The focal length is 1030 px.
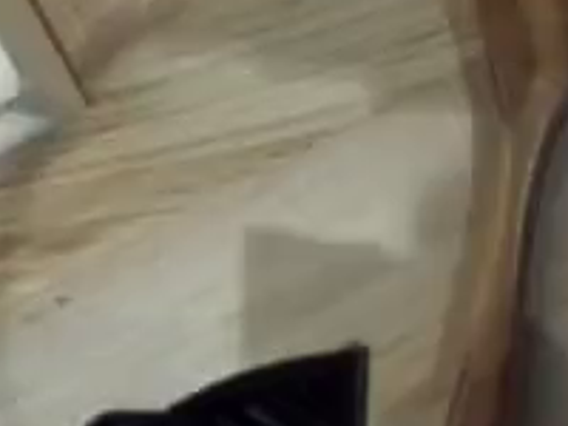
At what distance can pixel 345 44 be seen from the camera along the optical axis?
12.58 inches

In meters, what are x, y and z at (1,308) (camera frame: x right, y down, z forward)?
(-0.088, 0.030, 0.331)

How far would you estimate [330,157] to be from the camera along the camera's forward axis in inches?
12.57

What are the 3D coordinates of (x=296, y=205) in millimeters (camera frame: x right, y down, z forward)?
(4, -2, 320)

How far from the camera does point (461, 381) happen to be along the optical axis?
300 millimetres

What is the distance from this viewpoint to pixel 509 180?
29.8 centimetres

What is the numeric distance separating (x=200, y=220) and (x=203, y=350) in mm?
41

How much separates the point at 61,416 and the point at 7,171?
0.256ft

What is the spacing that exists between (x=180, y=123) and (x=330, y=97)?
47 mm

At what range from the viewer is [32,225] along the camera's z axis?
13.01 inches

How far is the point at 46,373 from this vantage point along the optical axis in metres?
0.329

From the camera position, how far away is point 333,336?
0.318 meters

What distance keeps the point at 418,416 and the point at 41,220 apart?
13.2 cm

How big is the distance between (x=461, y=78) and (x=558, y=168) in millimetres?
40

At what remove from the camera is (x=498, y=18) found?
11.87 inches

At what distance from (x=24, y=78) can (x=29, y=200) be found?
5.9cm

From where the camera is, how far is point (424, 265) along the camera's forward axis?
1.033ft

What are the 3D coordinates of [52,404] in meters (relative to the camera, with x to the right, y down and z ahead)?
(-0.072, 0.061, 0.328)
